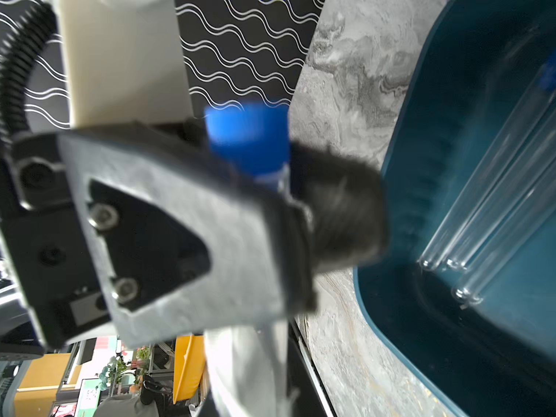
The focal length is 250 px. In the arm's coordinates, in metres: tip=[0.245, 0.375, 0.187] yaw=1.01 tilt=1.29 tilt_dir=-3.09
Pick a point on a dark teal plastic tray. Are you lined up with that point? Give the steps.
Dark teal plastic tray: at (552, 361)
Going straight down, the gripper lands at: (499, 351)
Gap right in the image ≈ 0.024 m
Gap up in the image ≈ -0.004 m
Image right, in the arm's axes = (cos(yaw), sin(yaw)) = (cos(1.01), sin(1.01)) = (0.532, 0.847)
Image up, in the arm's axes = (-sin(yaw), cos(yaw)) = (-0.847, 0.532)
Move = gap right × image right + gap up × image up = 0.024 × (0.532, 0.847) + (-0.004) × (-0.847, 0.532) = (0.016, 0.018) m
Goal = tip + move = (0.245, 0.375) + (0.016, 0.018) = (0.261, 0.393) m
Distance to move = √(0.016² + 0.018²) = 0.024 m
Lined up (within 0.02 m)? 0.024 ≥ 0.02, so no
